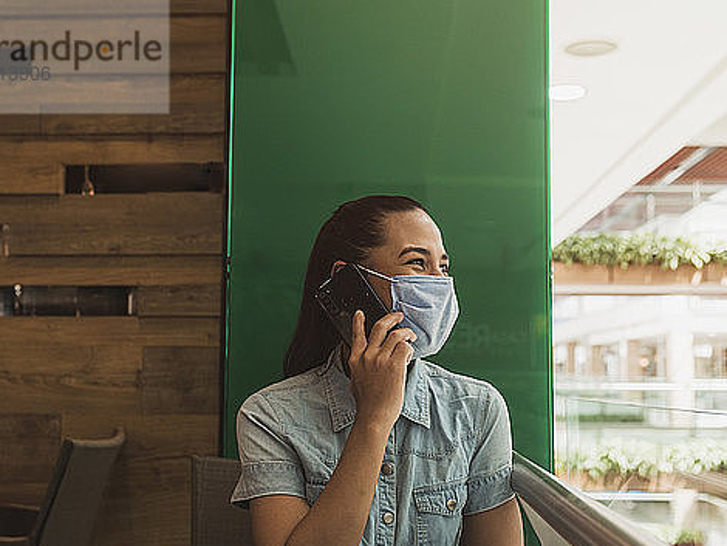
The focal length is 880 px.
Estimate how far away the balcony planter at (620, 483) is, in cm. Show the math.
Edge pixels: (561, 479), (685, 483)
Real span: about 38.3 cm
Span in the image = sqrt((685 - 561)^2 + (483 - 479)^2) = 124 px
Distance from the camera = focal length * real span / span in the image = 880 * 38.3 / 124 = 271.8 cm
